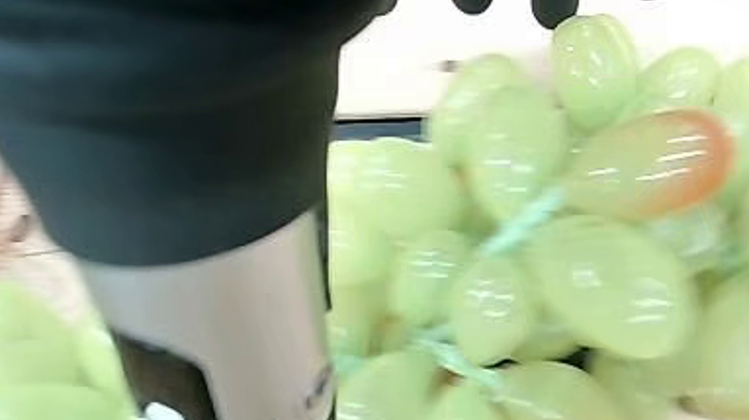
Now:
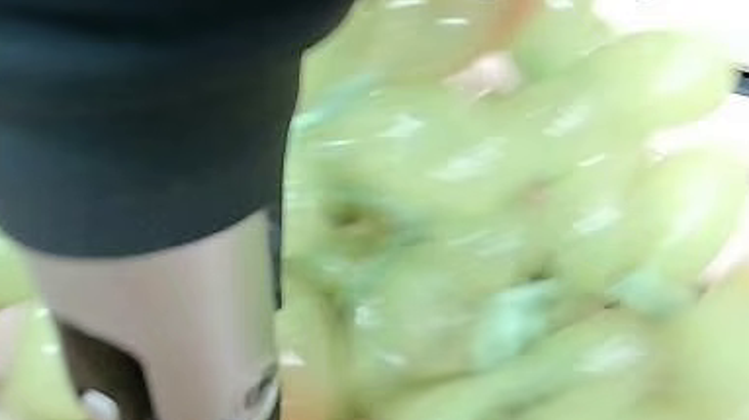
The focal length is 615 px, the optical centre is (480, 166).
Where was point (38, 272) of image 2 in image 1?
on the gripper
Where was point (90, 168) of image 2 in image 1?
on the gripper
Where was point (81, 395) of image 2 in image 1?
on the gripper
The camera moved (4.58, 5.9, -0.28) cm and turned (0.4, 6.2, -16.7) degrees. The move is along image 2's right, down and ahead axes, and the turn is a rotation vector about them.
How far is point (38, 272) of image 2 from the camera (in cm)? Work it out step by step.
Match in image 1: it moves with the camera, so can't triangulate
Estimated depth ~ 5.8 cm
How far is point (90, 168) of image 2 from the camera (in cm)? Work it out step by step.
Match in image 1: it moves with the camera, so can't triangulate
Estimated depth ~ 5.0 cm
